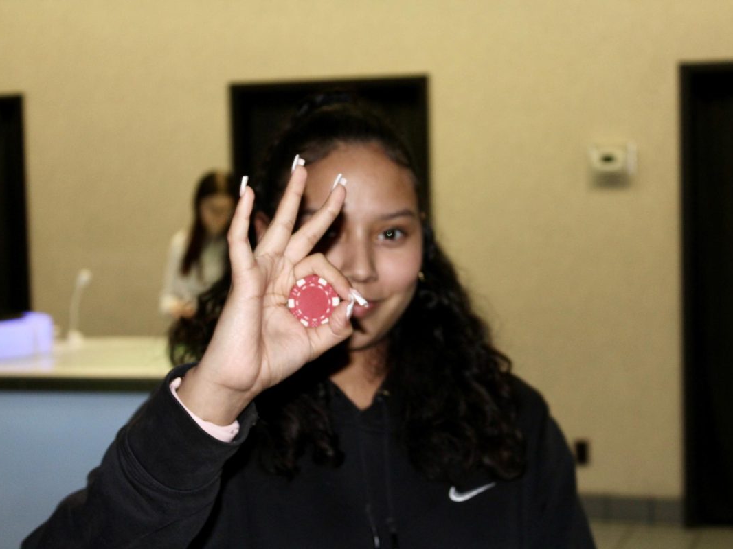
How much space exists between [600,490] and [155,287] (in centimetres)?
235

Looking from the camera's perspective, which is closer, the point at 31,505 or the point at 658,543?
the point at 31,505

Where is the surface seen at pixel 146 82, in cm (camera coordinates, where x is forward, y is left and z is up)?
(511, 108, 94)

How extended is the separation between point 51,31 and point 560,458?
14.5 ft

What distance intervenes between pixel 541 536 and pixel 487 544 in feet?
0.29

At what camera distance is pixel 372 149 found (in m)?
1.36

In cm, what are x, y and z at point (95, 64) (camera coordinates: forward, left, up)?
(516, 134, 104)

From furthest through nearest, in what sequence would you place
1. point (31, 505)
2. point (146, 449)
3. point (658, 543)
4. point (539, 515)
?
point (658, 543) > point (31, 505) > point (539, 515) > point (146, 449)

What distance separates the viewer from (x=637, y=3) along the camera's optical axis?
14.4 feet

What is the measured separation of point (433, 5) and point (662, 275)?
1573 mm

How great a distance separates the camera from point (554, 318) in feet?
15.2

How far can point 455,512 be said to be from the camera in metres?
1.31

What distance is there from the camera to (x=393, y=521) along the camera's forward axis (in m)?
1.29

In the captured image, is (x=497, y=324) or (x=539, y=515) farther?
(x=497, y=324)

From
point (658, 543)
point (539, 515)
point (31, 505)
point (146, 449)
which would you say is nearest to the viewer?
point (146, 449)

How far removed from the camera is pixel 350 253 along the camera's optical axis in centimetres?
127

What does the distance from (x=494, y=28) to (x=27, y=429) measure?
2.61 metres

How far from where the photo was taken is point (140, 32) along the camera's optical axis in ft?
16.6

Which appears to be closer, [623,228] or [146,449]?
[146,449]

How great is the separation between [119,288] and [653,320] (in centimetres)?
260

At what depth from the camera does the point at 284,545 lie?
4.06 feet

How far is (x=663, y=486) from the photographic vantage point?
4.63m

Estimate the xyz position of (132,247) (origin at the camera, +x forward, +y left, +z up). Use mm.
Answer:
(5221, 1171, 136)
